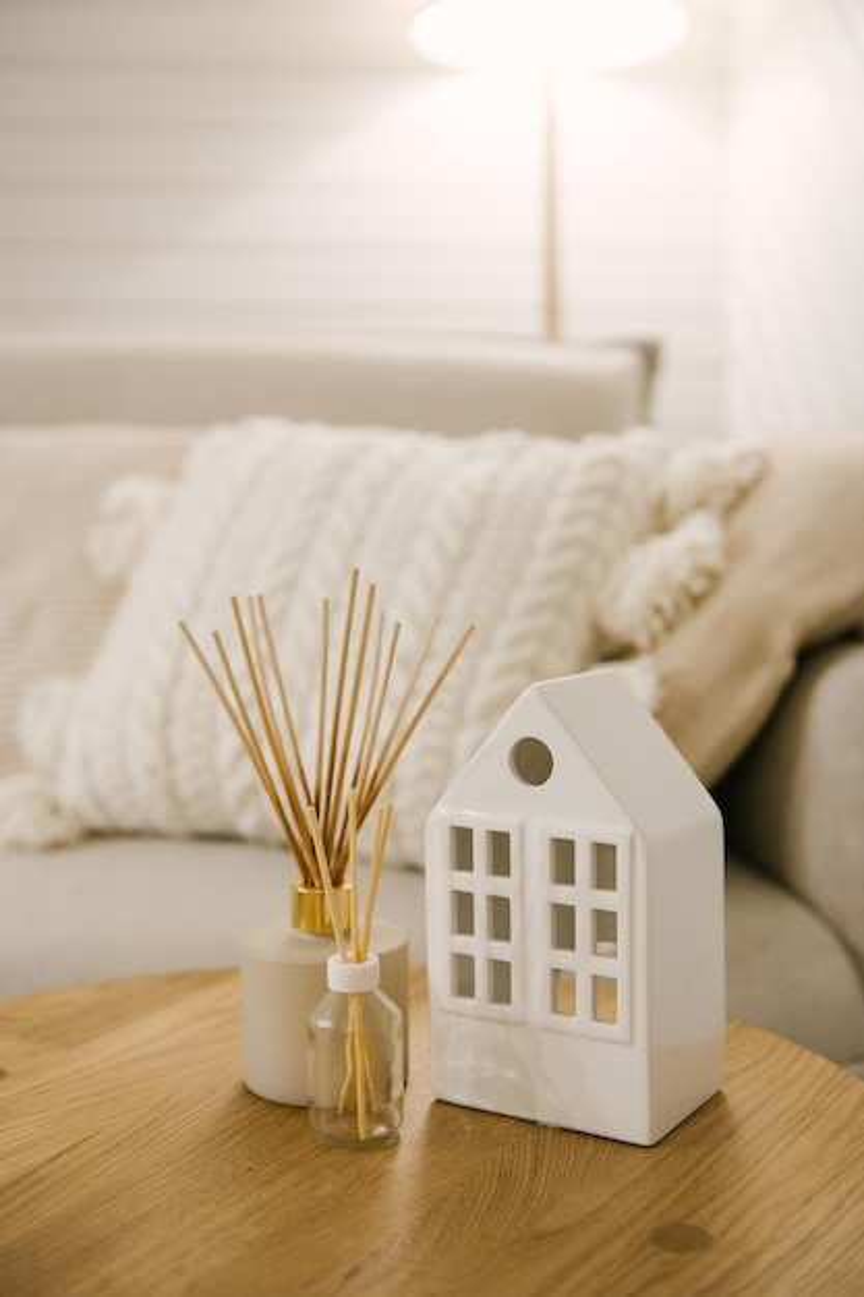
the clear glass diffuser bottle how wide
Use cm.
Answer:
The clear glass diffuser bottle: about 4.2 centimeters.
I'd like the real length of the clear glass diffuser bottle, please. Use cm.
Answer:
8.7 centimeters, roughly.
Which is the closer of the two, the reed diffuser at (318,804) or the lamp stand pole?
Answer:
The reed diffuser, by the look of it.
